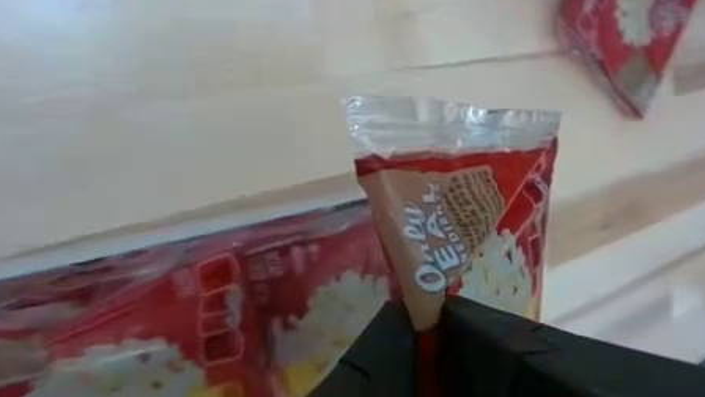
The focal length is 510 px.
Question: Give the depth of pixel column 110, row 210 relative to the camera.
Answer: It's roughly 0.199 meters from the lens.

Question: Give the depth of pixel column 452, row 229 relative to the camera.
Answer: It's roughly 0.113 meters from the lens.

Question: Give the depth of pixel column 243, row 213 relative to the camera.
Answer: It's roughly 0.225 meters from the lens.

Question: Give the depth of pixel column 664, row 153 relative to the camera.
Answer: It's roughly 0.386 meters from the lens.

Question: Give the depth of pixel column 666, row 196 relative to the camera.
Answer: It's roughly 0.389 meters from the lens.

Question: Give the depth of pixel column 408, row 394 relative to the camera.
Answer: It's roughly 0.065 meters from the lens.

